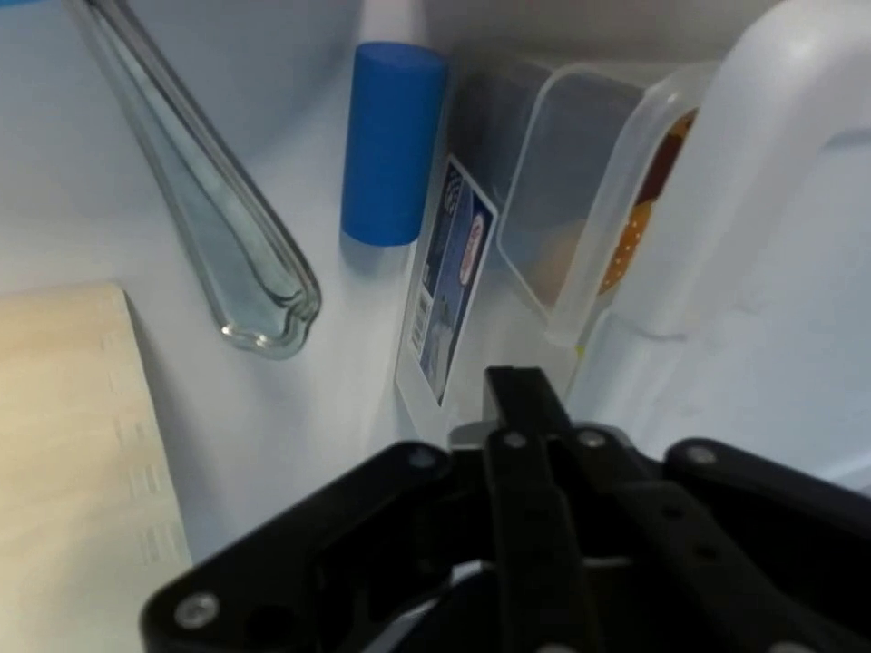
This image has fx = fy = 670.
Estimate the physical length of the blue cylinder at (396,146) from the picture.
(A) 10.5 cm
(B) 24.3 cm
(C) 16.0 cm
(D) 6.9 cm
Answer: D
Which sits in front relative to the camera, the blue cylinder at (396,146) or the container at (577,182)?
(A) the container
(B) the blue cylinder
Answer: A
need width of the blue cylinder at (396,146)
(A) 10.0 cm
(B) 5.5 cm
(C) 3.0 cm
Answer: C
Not the pixel distance, the real one: how far is the container at (577,182) from the blue cylinder at (396,146)?
(A) 4.7 cm
(B) 7.4 cm
Answer: B
